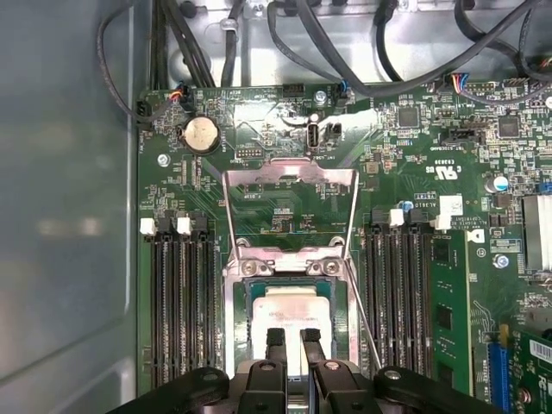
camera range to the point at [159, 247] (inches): 8
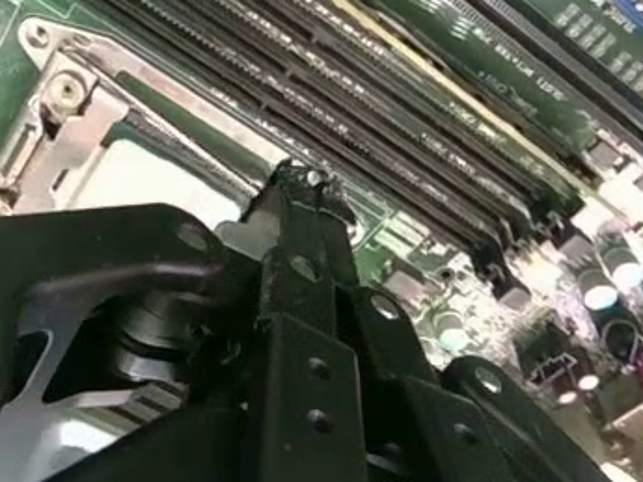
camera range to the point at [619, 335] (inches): 8
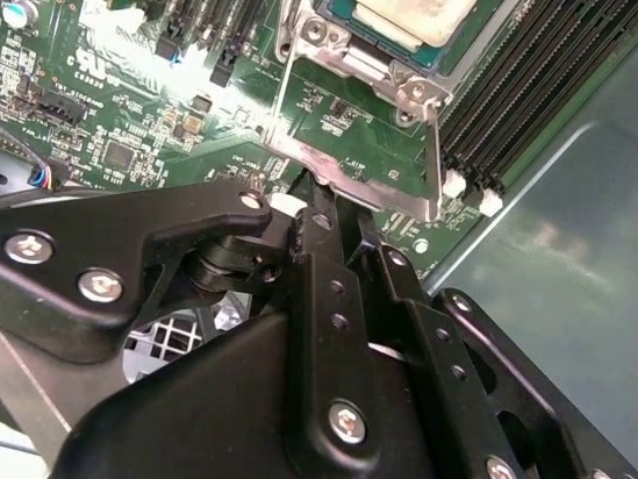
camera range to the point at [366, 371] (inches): 3
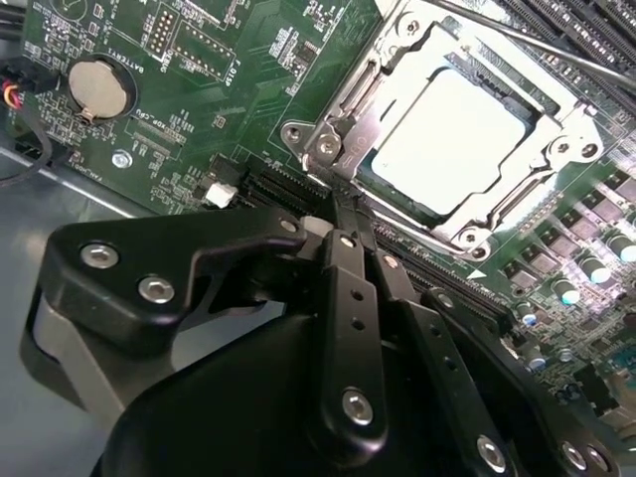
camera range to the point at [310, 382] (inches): 3
